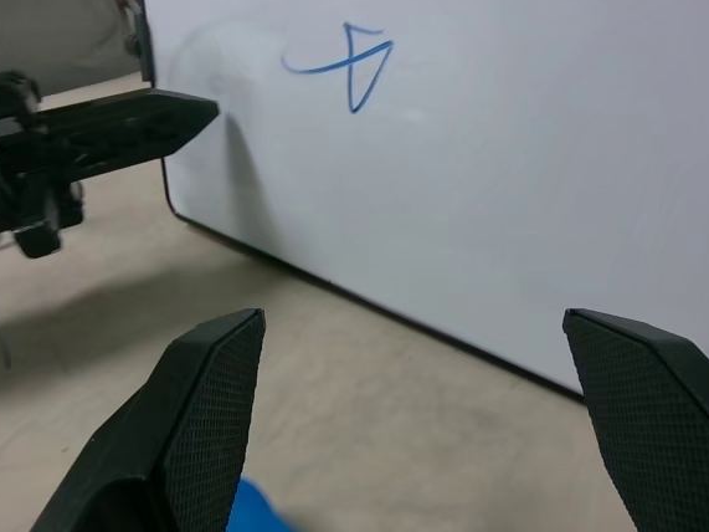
Looking at pixel <663, 421> and pixel <559, 269>, the camera sits closer to pixel <663, 421>.
The depth of pixel <457, 221> is 199 millimeters.
Given pixel <440, 418> and pixel <157, 147>, the farther one from the lens is pixel <157, 147>.
Pixel <77, 124> lies at a distance from pixel <311, 303> of about 132 millimeters.
